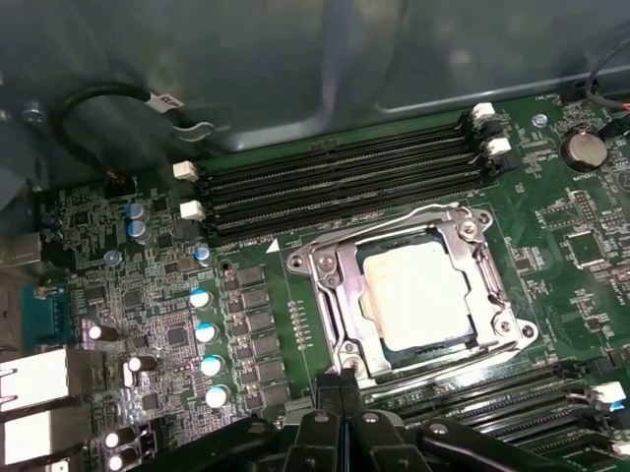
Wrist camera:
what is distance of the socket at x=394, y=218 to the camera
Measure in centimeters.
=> About 18.8 cm.
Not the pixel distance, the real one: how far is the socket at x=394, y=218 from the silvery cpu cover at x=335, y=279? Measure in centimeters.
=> About 4.2 cm.
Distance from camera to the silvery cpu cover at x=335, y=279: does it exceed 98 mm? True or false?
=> True.
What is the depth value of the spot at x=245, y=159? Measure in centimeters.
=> About 19.6 cm.
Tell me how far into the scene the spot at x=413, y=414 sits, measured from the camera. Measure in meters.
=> About 0.162 m.
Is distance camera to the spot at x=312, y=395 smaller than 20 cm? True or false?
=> True.
